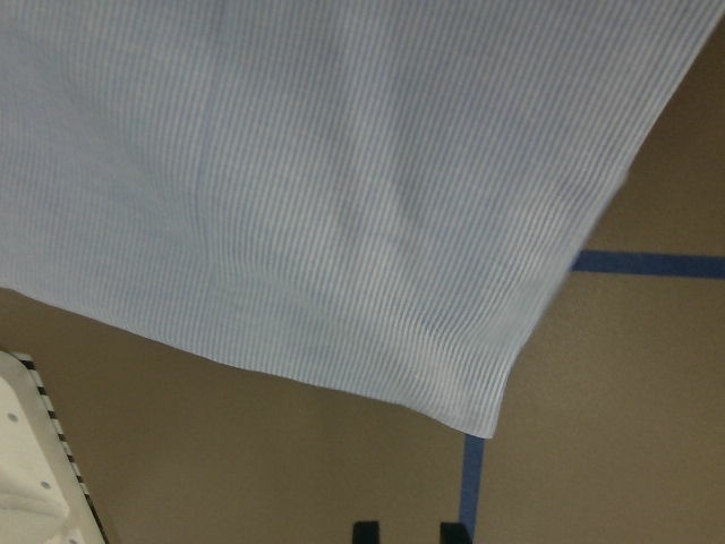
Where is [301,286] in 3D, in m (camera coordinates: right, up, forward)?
(-0.028, -0.007, 0.234)

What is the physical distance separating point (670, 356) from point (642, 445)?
54 millimetres

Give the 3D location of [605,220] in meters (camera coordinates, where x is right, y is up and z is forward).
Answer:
(0.095, 0.020, 0.207)

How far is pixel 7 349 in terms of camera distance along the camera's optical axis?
29.7cm

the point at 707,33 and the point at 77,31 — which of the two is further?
the point at 77,31

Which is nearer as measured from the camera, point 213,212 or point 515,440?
point 213,212

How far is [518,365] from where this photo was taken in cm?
24.6

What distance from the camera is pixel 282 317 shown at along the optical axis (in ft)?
0.826

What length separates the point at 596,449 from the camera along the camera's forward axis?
0.858 ft

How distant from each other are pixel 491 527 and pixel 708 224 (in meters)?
0.201

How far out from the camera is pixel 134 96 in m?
0.204

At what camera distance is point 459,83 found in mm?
187

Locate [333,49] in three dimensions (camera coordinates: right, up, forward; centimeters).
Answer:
(-1.1, 7.9, 18.6)

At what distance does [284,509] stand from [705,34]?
0.315 meters

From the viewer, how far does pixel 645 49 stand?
0.174 meters

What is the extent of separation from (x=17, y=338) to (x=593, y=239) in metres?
0.301

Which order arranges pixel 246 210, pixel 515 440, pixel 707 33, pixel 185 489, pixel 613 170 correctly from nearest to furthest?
pixel 707 33
pixel 613 170
pixel 246 210
pixel 515 440
pixel 185 489

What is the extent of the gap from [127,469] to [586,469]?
10.75 inches

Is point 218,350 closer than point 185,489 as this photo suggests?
Yes

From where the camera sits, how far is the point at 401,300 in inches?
9.00

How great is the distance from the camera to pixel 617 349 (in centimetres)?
23.4

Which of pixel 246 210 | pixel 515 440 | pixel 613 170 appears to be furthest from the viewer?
pixel 515 440

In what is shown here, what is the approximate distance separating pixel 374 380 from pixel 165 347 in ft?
0.364
